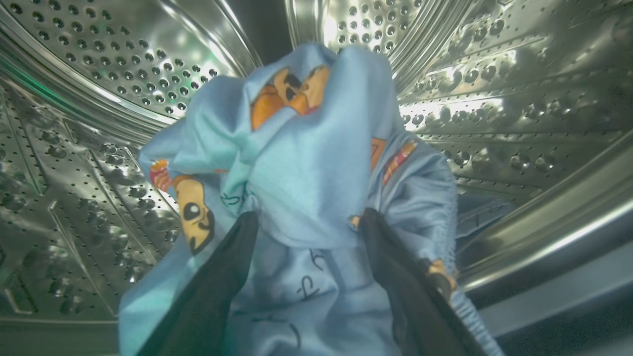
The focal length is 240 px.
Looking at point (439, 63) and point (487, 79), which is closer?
point (487, 79)

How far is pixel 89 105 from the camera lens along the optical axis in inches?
10.74

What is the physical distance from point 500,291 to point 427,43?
1.020ft

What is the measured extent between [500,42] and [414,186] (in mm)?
231

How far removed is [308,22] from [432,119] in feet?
0.57

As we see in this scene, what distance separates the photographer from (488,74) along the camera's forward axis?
232 millimetres

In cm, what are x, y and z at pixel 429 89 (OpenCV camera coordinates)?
(13.9, -12.4, 29.0)

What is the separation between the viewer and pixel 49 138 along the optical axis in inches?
8.83

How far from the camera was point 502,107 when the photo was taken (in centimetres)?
21.7

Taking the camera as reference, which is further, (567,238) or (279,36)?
(279,36)

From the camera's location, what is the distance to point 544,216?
3.75 inches

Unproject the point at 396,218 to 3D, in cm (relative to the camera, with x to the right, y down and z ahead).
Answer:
(3.4, 1.1, 10.1)

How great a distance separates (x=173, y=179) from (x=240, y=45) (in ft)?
0.70

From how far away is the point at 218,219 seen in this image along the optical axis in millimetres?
107

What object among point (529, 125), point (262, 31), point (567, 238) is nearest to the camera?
point (567, 238)

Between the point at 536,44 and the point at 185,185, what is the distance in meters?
0.29

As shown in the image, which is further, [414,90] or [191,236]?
[414,90]

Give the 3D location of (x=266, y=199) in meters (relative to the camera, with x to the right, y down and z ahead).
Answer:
(-0.019, 0.003, 0.098)

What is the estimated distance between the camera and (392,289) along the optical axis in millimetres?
76

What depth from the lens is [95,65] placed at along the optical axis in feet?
0.84

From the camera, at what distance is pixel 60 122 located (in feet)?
0.79

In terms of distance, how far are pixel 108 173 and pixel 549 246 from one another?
0.34 metres

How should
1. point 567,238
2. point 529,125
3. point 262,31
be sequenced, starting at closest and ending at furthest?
point 567,238 < point 529,125 < point 262,31
